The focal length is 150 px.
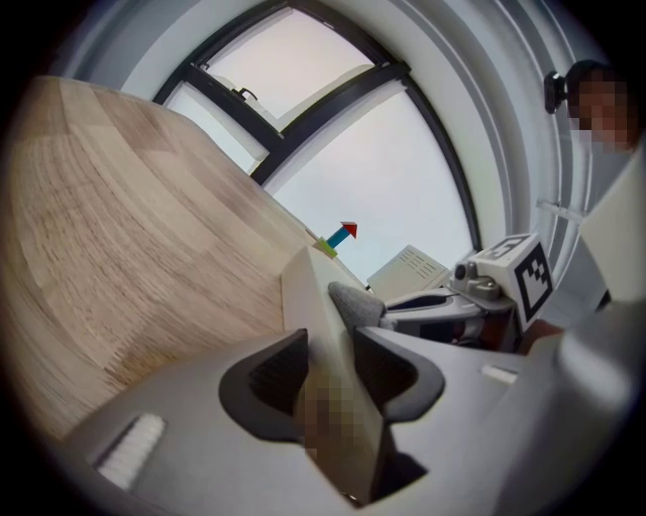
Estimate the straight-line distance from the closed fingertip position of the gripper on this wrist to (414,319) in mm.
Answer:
67

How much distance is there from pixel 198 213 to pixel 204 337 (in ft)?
0.464

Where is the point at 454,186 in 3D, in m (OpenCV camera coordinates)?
(0.963, -0.517, 0.867)

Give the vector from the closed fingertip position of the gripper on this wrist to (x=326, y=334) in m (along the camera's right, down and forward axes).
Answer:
(-0.007, 0.004, -0.005)

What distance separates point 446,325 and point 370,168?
2.933 ft

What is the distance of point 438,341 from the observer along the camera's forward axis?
0.337 ft

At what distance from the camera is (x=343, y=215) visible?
0.873 metres

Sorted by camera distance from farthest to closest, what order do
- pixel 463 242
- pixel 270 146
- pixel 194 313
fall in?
pixel 463 242 > pixel 270 146 > pixel 194 313

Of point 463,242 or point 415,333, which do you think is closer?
point 415,333

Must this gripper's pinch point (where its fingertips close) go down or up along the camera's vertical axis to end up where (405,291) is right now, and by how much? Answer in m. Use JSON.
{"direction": "down", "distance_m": 0.064}

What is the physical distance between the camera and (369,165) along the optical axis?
2.530 feet

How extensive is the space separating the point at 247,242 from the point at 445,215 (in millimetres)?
1305

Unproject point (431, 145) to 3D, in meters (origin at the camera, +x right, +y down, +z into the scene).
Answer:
(0.692, -0.722, 0.736)

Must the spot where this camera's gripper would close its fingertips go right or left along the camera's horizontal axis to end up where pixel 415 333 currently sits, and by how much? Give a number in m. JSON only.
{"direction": "right", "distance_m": 0.069}

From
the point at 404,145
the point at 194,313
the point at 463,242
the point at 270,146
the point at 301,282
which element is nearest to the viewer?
the point at 194,313

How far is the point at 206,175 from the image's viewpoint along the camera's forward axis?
0.207 meters

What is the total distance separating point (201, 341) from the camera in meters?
0.073

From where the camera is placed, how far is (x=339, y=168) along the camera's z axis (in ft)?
2.507

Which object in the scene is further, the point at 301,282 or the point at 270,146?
the point at 270,146

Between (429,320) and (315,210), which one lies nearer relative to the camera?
(429,320)

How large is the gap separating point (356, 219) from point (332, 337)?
86.0 cm

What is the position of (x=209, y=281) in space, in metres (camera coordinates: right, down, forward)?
(-0.096, 0.021, 0.108)

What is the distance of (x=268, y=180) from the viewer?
2.308ft

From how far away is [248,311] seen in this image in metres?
0.122

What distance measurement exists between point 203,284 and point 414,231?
45.34 inches

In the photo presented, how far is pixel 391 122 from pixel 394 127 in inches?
1.36

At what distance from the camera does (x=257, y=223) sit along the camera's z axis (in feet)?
0.842
